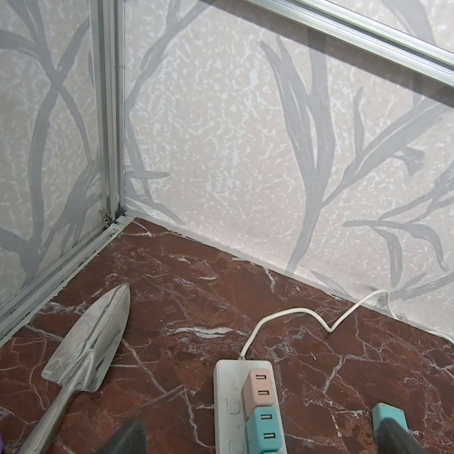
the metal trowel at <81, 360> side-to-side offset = Left 21.7 cm
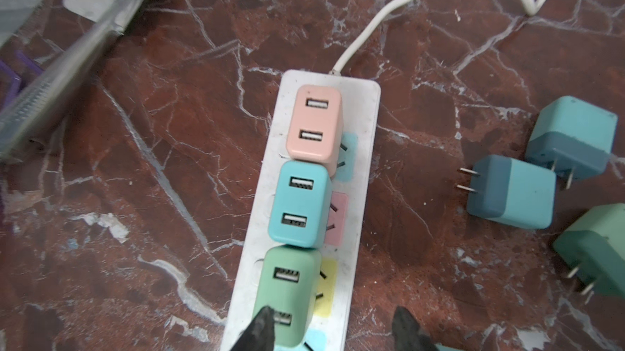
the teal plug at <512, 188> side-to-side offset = Right 12.5 cm
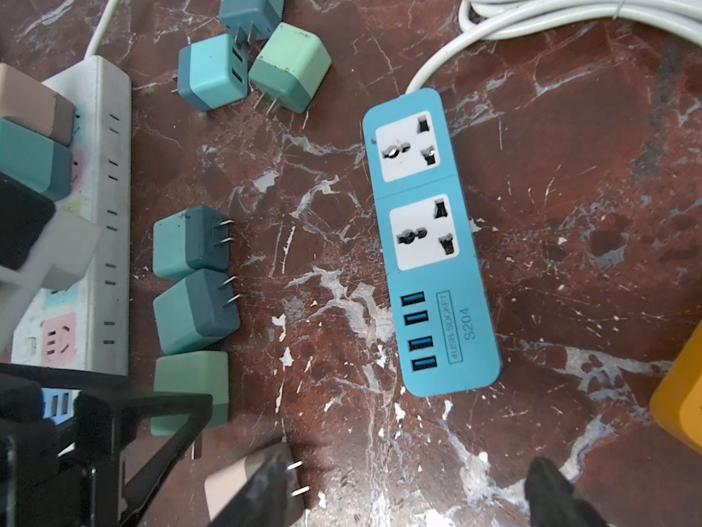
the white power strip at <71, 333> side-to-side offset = Left 24.0 cm
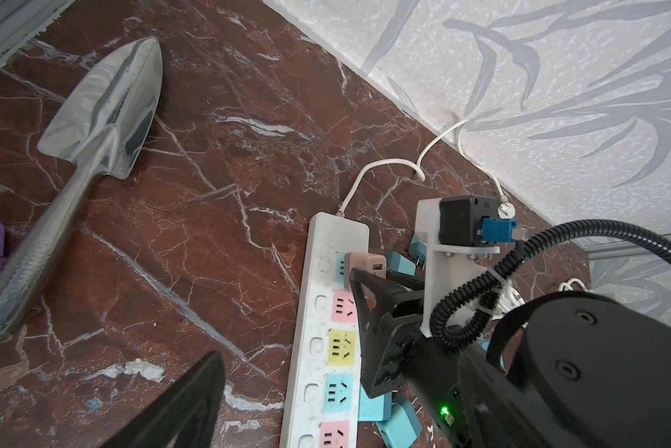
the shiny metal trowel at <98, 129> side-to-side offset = Left 23.5 cm
